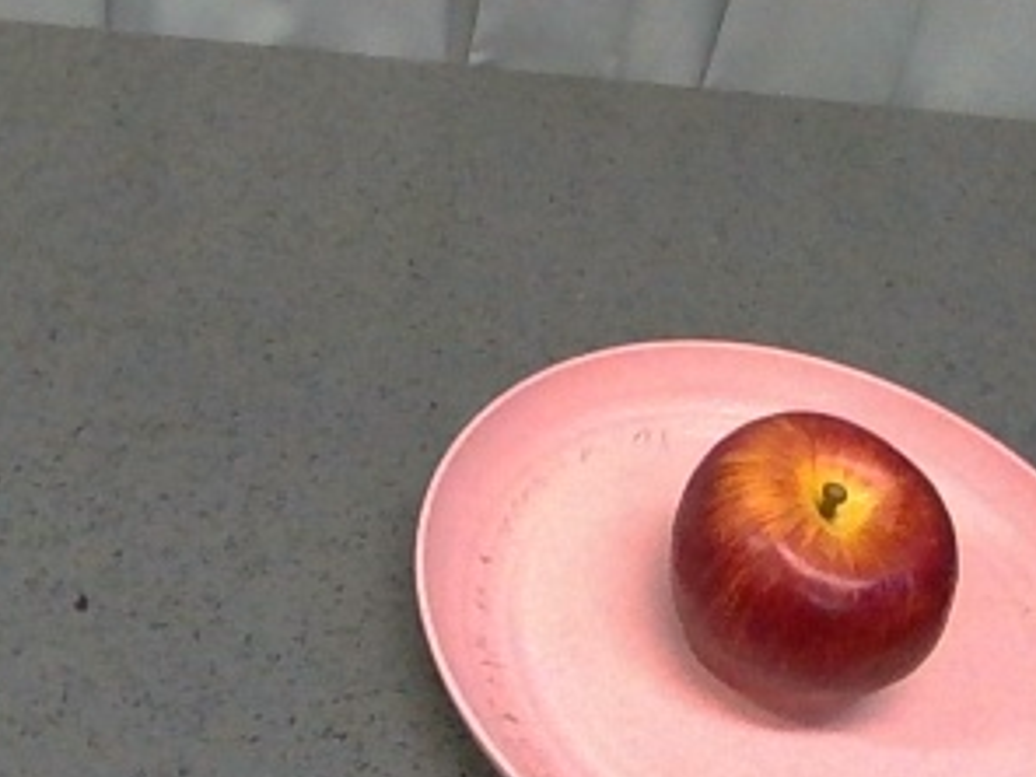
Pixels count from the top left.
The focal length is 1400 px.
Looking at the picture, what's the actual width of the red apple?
roughly 3.0 inches
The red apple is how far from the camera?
roughly 15.0 inches
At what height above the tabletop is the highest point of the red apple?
roughly 3.0 inches
